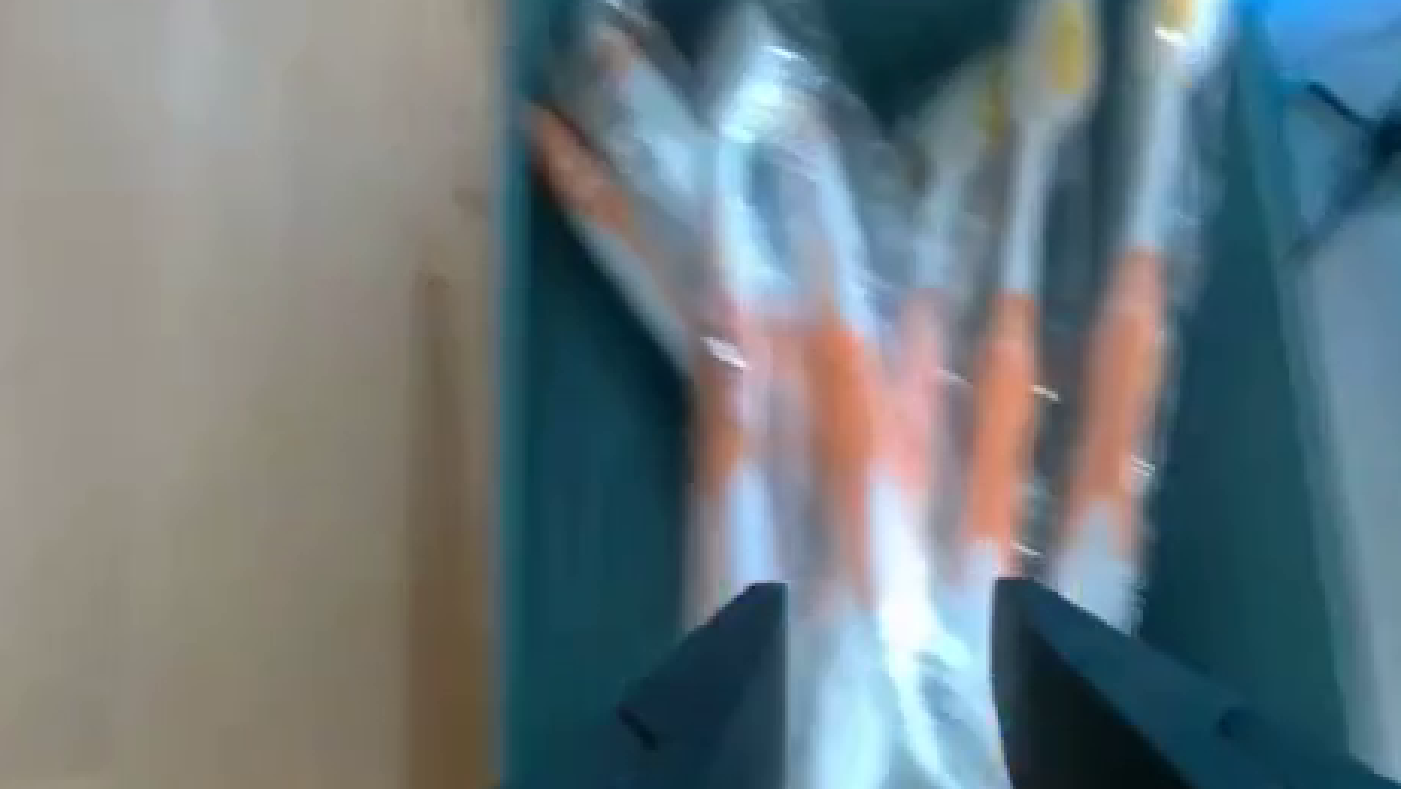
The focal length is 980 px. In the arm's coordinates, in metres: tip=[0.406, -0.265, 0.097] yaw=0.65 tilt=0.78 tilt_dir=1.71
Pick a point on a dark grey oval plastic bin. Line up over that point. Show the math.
Dark grey oval plastic bin: pixel (1247, 596)
Spot straight below the gripper: (641, 676)
Error right in the image ~ 0.098 m
Error up in the image ~ 0.015 m
Image right, in the arm's axes = (cos(yaw), sin(yaw)) = (cos(0.65), sin(0.65)) = (0.796, 0.605)
Image up, in the arm's axes = (-sin(yaw), cos(yaw)) = (-0.605, 0.796)
Move = error right * image right + error up * image up = 0.098 * (0.796, 0.605) + 0.015 * (-0.605, 0.796) = (0.069, 0.071) m
New position = tip + move = (0.406, -0.265) + (0.069, 0.071) = (0.475, -0.194) m
Distance to move = sqrt(0.069**2 + 0.071**2) = 0.099 m
Lined up already (within 0.02 m)? 0.099 >= 0.02, so no
